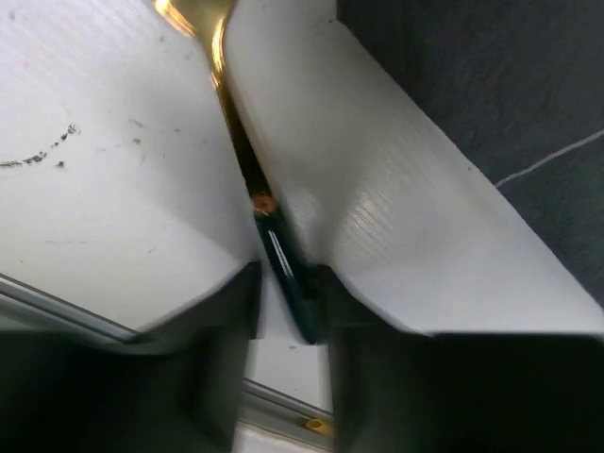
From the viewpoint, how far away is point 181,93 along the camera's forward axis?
0.326 ft

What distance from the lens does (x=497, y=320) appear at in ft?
0.57

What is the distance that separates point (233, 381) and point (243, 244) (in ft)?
0.18

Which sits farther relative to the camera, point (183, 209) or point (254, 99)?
point (183, 209)

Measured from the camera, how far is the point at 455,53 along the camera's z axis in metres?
0.08

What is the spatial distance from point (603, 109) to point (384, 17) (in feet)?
0.20

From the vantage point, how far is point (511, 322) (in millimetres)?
174

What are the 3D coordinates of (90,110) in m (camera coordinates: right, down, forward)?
(-0.059, -0.033, 0.103)

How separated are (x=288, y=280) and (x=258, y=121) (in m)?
0.07

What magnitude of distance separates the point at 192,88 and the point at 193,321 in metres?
0.06

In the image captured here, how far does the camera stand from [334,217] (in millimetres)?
130

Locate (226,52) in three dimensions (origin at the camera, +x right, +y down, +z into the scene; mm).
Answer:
(-19, -44, 92)

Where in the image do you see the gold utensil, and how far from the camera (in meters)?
[283,257], 0.140 meters

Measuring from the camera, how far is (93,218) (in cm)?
13.1

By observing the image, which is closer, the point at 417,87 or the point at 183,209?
the point at 417,87

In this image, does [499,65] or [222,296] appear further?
[222,296]

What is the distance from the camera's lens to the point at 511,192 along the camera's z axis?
0.361ft

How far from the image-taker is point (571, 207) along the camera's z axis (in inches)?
4.45
